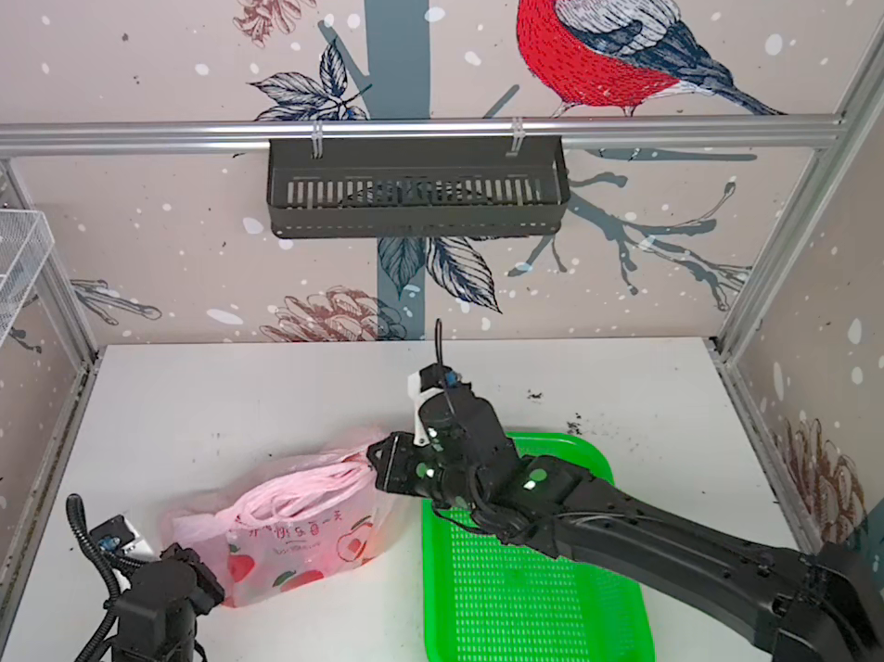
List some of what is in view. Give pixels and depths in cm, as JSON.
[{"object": "black hanging wire basket", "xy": [347, 189], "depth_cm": 110.3}]
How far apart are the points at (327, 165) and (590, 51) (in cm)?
38.9
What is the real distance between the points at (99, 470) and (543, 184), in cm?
81.6
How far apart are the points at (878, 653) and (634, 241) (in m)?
0.81
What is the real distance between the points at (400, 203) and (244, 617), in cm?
67.8
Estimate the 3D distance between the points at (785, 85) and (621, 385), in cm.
50.8
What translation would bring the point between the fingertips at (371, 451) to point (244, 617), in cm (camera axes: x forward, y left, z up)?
7.9, 17.0, -22.9
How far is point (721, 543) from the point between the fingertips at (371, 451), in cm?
41.5
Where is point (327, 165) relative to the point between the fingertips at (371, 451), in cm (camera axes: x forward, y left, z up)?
14.8, 6.3, 40.1
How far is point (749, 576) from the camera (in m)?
0.48
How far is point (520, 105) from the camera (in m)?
0.96
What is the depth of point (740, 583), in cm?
48.0
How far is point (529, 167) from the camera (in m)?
0.96
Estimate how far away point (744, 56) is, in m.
0.92
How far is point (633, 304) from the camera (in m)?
1.24
